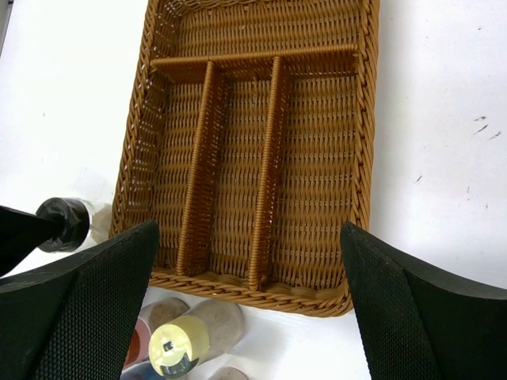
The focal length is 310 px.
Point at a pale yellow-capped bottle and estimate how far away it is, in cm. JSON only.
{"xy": [208, 330], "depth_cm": 30.5}
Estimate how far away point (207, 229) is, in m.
0.384
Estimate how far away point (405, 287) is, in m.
0.080
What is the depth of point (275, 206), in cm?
36.2
